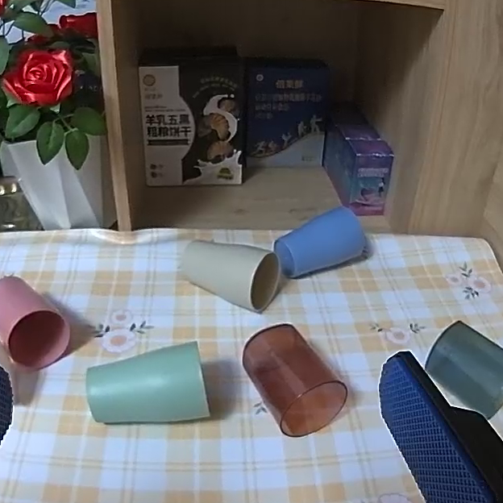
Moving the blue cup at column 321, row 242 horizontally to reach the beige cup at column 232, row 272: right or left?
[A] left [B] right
A
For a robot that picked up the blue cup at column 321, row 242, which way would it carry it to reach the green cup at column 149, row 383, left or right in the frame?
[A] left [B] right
A
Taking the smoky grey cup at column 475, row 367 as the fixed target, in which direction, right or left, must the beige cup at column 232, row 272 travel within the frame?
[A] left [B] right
B
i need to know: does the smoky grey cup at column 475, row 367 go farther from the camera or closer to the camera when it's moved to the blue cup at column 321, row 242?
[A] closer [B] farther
B
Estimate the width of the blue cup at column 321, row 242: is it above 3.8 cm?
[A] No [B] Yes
B
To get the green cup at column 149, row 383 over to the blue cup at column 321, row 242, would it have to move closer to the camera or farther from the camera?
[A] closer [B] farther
B
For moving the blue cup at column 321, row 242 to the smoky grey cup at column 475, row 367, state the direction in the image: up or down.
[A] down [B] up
A
